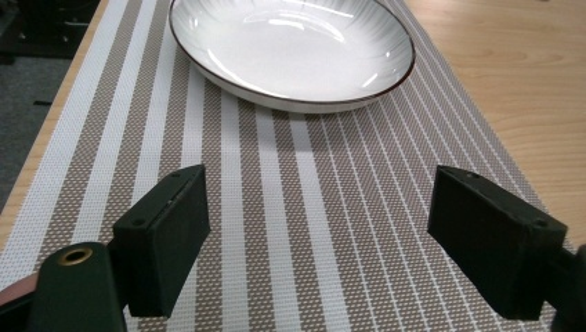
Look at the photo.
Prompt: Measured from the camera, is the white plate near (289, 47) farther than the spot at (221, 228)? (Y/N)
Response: Y

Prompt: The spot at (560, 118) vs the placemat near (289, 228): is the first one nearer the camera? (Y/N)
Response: N

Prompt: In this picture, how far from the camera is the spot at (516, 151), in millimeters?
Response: 225 mm

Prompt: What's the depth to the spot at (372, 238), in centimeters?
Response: 16.3 cm

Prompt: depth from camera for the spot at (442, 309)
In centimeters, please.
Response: 14.6 cm

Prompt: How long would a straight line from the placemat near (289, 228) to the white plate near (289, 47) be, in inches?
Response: 6.2 in

